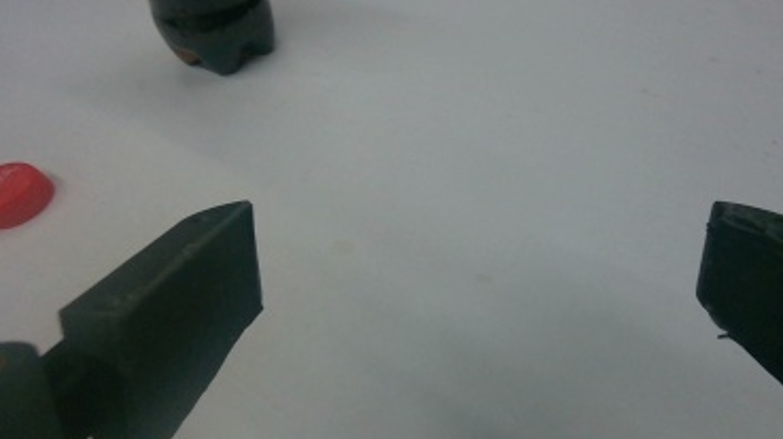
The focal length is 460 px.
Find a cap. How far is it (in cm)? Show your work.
Position in the image: (15, 196)
Edges: (20, 162), (20, 223)
Size in pixels = 223 − 162 = 61 px
True size ≈ 2.9 cm
Depth = focal length × true size ÷ size in pixels = 460 × 2.9 ÷ 61 = 21.9 cm
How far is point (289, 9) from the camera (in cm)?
31.1
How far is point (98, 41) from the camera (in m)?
0.30
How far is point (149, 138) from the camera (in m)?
0.24
